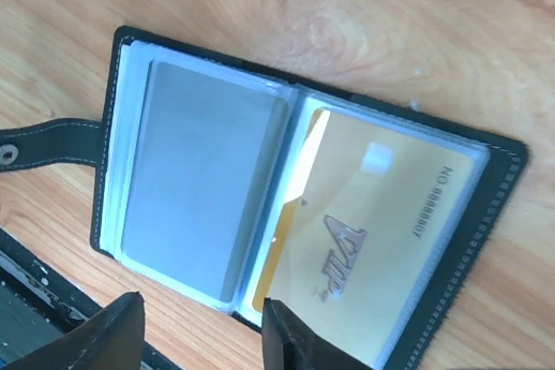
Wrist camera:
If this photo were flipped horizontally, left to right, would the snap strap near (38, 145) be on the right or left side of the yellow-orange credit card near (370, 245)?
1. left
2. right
2

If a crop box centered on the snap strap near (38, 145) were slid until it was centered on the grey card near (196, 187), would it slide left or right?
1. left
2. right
2

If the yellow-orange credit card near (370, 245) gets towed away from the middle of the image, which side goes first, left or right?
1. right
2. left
1

